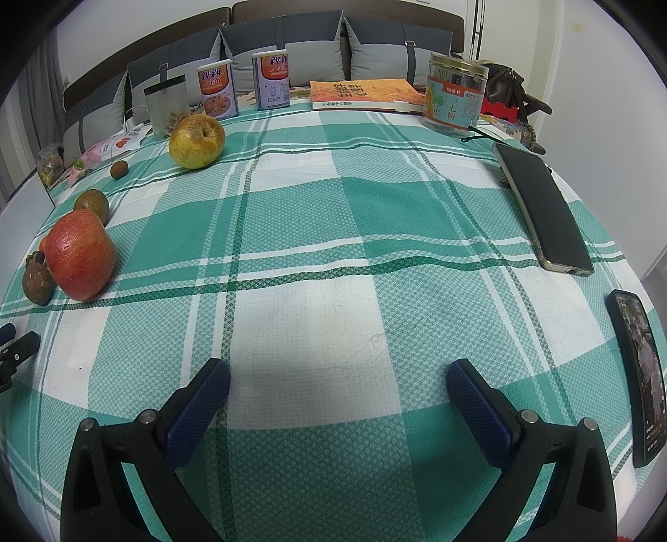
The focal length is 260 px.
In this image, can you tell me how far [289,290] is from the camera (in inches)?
5.41

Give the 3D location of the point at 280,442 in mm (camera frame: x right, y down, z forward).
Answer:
(-24, 65, 92)

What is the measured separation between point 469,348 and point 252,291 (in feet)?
0.39

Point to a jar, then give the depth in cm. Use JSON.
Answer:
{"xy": [455, 96], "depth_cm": 25.6}

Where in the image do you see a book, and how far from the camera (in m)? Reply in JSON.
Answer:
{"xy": [367, 95], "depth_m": 0.357}

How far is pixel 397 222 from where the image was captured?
170 millimetres

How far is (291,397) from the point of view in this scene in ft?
0.34

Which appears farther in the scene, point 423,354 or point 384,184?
point 384,184

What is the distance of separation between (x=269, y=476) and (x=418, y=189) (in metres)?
0.22

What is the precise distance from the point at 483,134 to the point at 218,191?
335 millimetres

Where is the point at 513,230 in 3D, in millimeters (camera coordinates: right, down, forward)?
(145, -46, 172)

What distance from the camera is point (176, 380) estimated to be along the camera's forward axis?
10.4 cm

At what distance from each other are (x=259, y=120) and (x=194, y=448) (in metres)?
0.42

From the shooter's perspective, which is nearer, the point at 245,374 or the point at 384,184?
the point at 245,374

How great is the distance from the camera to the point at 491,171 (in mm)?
235

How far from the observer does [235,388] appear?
0.344 feet

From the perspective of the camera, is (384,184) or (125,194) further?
(125,194)

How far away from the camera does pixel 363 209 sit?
0.18m

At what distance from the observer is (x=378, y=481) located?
0.267 ft
